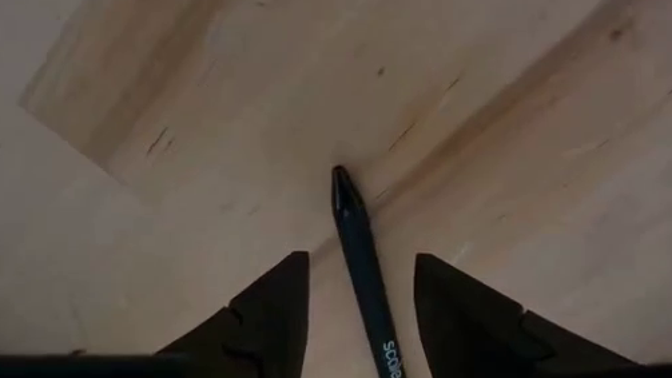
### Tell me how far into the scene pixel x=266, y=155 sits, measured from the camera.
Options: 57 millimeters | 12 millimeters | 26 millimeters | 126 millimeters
126 millimeters

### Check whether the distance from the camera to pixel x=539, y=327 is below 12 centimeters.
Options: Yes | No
Yes

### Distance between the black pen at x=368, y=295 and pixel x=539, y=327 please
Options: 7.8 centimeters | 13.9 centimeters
7.8 centimeters

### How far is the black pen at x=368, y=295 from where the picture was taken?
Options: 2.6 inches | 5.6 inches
5.6 inches

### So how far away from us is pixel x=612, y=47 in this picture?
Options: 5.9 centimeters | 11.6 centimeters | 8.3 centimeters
11.6 centimeters

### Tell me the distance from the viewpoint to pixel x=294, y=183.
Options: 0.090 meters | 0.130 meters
0.130 meters

